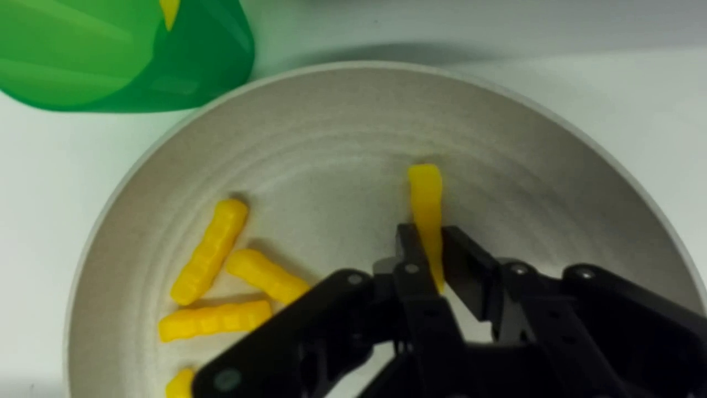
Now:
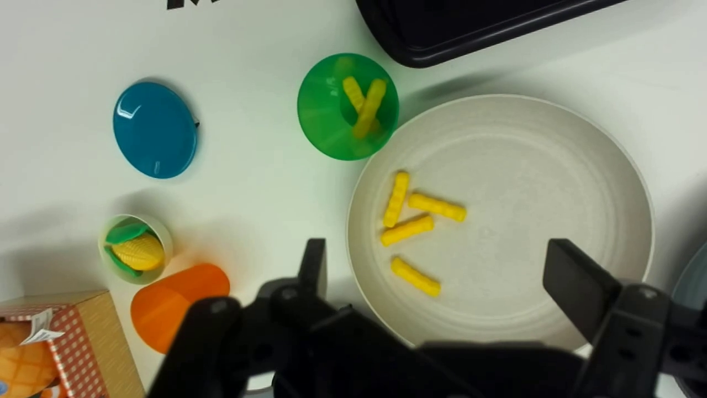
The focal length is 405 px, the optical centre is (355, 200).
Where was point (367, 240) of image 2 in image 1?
[135, 320]
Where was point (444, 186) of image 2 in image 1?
[311, 249]
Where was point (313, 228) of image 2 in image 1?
[56, 267]
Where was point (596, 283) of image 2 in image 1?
on the gripper
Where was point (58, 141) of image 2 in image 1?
out of view
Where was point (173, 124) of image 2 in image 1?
out of view
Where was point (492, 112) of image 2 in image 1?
[431, 122]
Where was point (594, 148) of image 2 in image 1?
[613, 246]
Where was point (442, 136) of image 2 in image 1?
[327, 148]
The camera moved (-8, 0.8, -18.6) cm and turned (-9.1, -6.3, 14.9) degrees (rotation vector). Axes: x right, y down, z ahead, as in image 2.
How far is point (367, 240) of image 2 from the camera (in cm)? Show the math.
Match in image 1: (135, 320)
Lens distortion: small
With the camera's turn undone = (135, 320) rotated by (9.1, 6.3, -14.9) degrees = (223, 291)
Parallax in x = 223 - 367 = -144 px
Pixels from centre = 223 - 355 = -132 px
Depth = (focal length · move right - pixels from centre · move ahead) / parallax = (405 · (-8) - (-132) · (-18.6)) / (-144) = (-3240 - 2455.2) / (-144) = -5695.2 / (-144) = 39.5 cm
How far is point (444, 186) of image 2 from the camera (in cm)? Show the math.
Match in image 1: (311, 249)
Lens distortion: small
With the camera's turn undone = (311, 249) rotated by (9.1, 6.3, -14.9) degrees = (361, 189)
Parallax in x = 361 - 444 = -83 px
Pixels from centre = 361 - 355 = 6 px
Depth = (focal length · move right - pixels from centre · move ahead) / parallax = (405 · (-8) - 6 · (-18.6)) / (-83) = (-3240 - (-111.6)) / (-83) = -3128.4 / (-83) = 37.7 cm
